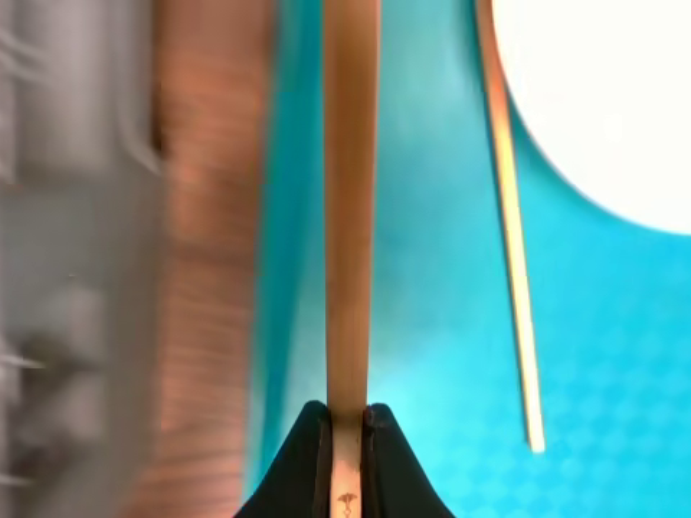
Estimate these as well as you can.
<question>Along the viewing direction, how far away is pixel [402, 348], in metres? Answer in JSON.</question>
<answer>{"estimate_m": 0.215}</answer>
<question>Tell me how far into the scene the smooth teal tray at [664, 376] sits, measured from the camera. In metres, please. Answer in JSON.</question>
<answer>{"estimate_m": 0.223}</answer>
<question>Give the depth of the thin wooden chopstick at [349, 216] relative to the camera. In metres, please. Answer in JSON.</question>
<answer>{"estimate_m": 0.076}</answer>
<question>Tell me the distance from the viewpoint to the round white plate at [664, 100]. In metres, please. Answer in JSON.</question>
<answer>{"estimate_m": 0.178}</answer>
